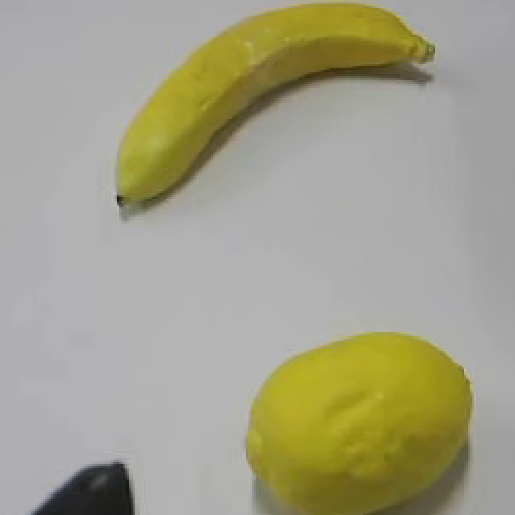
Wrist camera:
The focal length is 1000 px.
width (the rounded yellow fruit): 8.2 centimetres
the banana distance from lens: 49.7 centimetres
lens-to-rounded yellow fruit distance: 33.5 centimetres
